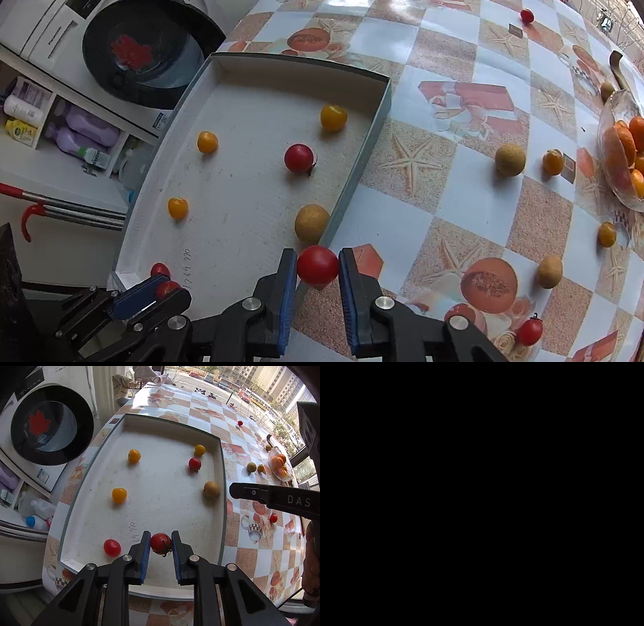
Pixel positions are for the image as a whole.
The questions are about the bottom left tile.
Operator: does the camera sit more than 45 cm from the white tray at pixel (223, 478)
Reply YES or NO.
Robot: NO
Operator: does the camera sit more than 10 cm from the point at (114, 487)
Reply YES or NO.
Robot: YES
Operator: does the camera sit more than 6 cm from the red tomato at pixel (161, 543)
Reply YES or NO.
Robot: YES
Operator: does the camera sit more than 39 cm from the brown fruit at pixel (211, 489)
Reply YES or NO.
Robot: NO
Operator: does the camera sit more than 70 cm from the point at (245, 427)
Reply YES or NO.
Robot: NO
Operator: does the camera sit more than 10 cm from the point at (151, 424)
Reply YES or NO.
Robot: YES
